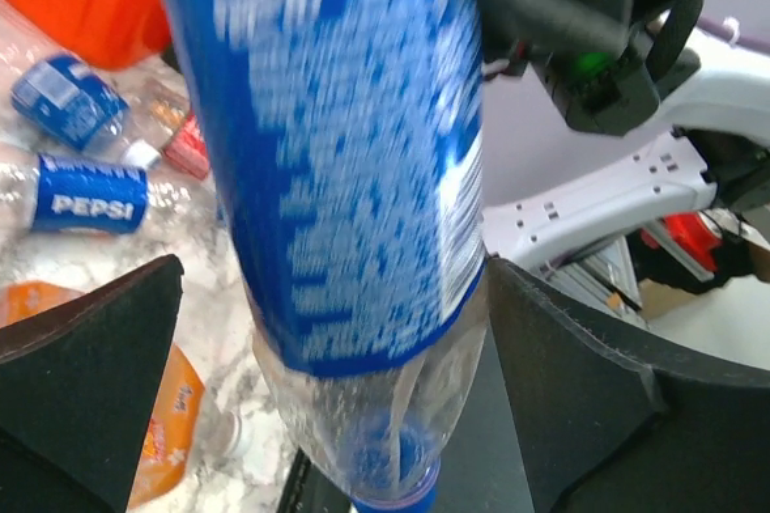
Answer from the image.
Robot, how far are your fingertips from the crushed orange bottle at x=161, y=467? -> 24.6 cm
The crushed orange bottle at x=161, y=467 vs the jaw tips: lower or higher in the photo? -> lower
